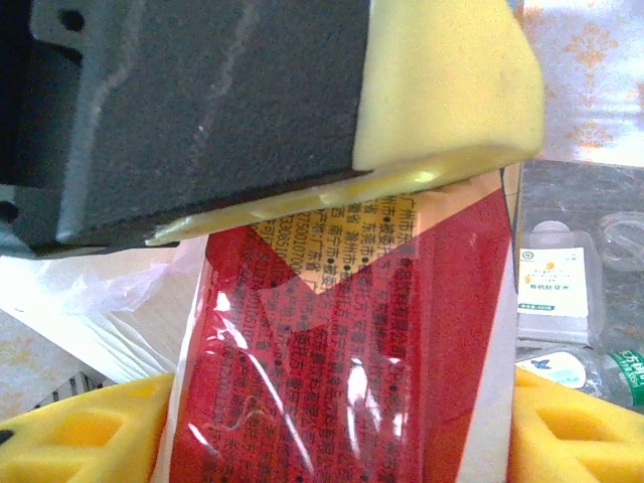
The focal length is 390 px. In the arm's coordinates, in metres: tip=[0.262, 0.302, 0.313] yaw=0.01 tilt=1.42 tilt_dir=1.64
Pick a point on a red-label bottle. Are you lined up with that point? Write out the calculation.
Red-label bottle: at (352, 352)
Spot straight below the gripper: (327, 386)
Offset right in the image ≈ 0.016 m
Offset up in the image ≈ -0.014 m, after correcting for the viewing angle (in raw pixels, the point is above the landing spot)
Image right, in the arm's axes = (cos(yaw), sin(yaw)) = (cos(0.01), sin(0.01)) = (1.000, 0.010)
Image up, in the arm's axes = (-sin(yaw), cos(yaw)) = (-0.010, 1.000)
Move = offset right × image right + offset up × image up = 0.016 × (1.000, 0.010) + (-0.014) × (-0.010, 1.000) = (0.016, -0.014) m
Goal = tip + move = (0.262, 0.302) + (0.016, -0.014) = (0.278, 0.288) m
Length of the move = √(0.016² + (-0.014)²) = 0.021 m
Lined up (within 0.02 m)? 0.021 ≥ 0.02, so no
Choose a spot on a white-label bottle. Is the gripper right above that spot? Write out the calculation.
White-label bottle: at (559, 281)
Spot straight below the gripper: (327, 386)
Offset right in the image ≈ 0.143 m
Offset up in the image ≈ 0.226 m
Image right, in the arm's axes = (cos(yaw), sin(yaw)) = (cos(0.01), sin(0.01)) = (1.000, 0.010)
Image up, in the arm's axes = (-sin(yaw), cos(yaw)) = (-0.010, 1.000)
Move = offset right × image right + offset up × image up = 0.143 × (1.000, 0.010) + 0.226 × (-0.010, 1.000) = (0.141, 0.227) m
Goal = tip + move = (0.262, 0.302) + (0.141, 0.227) = (0.403, 0.529) m
Length of the move = √(0.141² + 0.227²) = 0.267 m
Lined up (within 0.02 m)? 0.267 ≥ 0.02, so no
